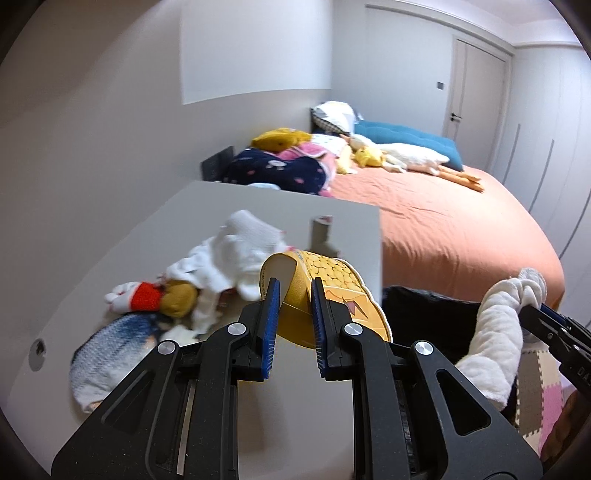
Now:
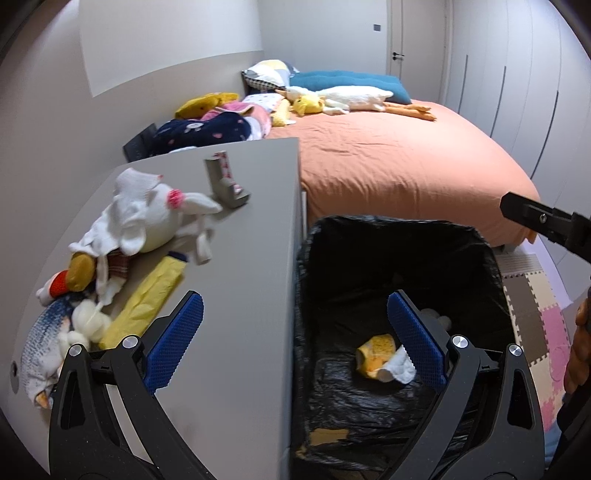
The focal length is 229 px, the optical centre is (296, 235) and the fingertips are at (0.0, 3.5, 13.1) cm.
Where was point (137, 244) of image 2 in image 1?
[256, 292]
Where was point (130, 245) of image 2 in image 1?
[249, 291]
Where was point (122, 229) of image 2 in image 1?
[242, 273]
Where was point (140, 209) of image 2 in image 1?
[262, 260]
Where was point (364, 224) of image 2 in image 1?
[420, 297]
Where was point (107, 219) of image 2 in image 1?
[210, 252]
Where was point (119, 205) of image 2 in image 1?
[238, 248]
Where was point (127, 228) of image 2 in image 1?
[248, 274]
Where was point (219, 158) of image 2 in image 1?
[327, 223]
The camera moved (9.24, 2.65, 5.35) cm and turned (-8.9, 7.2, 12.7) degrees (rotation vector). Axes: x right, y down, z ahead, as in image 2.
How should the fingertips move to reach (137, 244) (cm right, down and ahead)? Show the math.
Match in image 1: (256, 292)
Lens distortion: too large to triangulate
Depth by eye ≈ 18.0 cm
Right of the camera ≈ -15.3 cm
Down from the camera ≈ 0.9 cm
From the fingertips = (right, down, depth) − fingertips = (-15.3, 0.9, 18.0) − (0.0, 3.5, 13.1) = (-15.3, -2.6, 4.9) cm
Between the fingers? no
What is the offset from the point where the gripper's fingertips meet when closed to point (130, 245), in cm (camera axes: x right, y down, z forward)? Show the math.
Match in image 1: (249, 291)
Lens distortion: too large to triangulate
Depth by eye ≈ 17.6 cm
Right of the camera ≈ -15.9 cm
Down from the camera ≈ 0.9 cm
From the fingertips = (right, down, depth) − fingertips = (-15.9, 0.9, 17.6) − (0.0, 3.5, 13.1) = (-15.9, -2.6, 4.5) cm
Between the fingers? no
